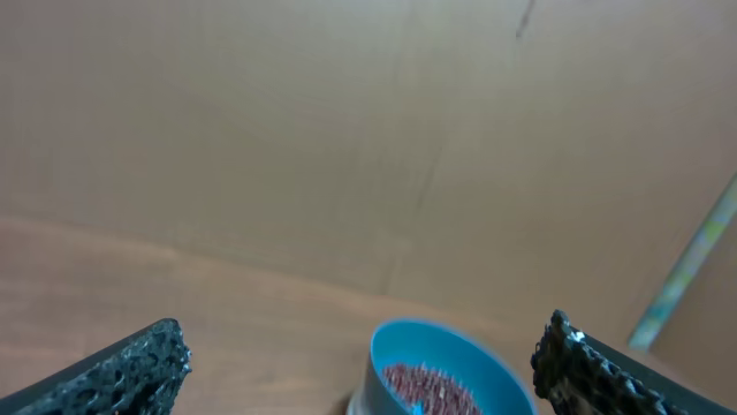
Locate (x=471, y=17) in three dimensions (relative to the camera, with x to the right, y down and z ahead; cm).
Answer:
(16.4, -30.9, 60.4)

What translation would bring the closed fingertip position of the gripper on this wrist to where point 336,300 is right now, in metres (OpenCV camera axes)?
(-0.055, 0.120, 0.533)

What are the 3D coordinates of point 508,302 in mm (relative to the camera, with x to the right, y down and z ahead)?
(298, 203, 806)

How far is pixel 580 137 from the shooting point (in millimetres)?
720

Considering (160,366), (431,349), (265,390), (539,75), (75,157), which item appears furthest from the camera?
(539,75)

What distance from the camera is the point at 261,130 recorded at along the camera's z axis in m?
0.585

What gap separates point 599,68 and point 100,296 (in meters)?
0.862

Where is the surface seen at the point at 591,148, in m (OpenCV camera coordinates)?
(0.436, -0.119, 0.733)

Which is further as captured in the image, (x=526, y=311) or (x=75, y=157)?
(x=526, y=311)

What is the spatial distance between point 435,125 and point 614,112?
37.1cm

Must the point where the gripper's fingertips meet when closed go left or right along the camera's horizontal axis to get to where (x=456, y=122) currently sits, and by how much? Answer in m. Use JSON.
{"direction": "right", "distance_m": 0.152}

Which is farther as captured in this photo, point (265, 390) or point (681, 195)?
point (681, 195)

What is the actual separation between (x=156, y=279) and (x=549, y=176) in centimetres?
70.2

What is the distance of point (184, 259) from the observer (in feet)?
1.910

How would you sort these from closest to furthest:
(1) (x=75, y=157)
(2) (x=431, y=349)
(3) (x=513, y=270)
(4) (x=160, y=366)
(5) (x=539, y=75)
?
(4) (x=160, y=366), (2) (x=431, y=349), (1) (x=75, y=157), (5) (x=539, y=75), (3) (x=513, y=270)

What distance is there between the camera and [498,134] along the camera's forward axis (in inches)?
26.73

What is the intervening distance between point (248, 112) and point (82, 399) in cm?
55.7

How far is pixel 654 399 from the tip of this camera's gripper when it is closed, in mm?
59

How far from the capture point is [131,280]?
19.21 inches

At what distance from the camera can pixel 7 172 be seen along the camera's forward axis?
1.714 ft

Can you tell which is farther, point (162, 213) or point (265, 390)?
point (162, 213)

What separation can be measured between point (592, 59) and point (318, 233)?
0.588 metres

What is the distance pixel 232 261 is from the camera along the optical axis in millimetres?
630

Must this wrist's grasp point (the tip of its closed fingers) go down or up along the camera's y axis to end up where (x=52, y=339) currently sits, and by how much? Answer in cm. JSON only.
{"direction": "down", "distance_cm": 9.4}

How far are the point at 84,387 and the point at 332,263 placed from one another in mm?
623

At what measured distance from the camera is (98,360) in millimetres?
70

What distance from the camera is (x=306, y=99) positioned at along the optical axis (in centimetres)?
58.6
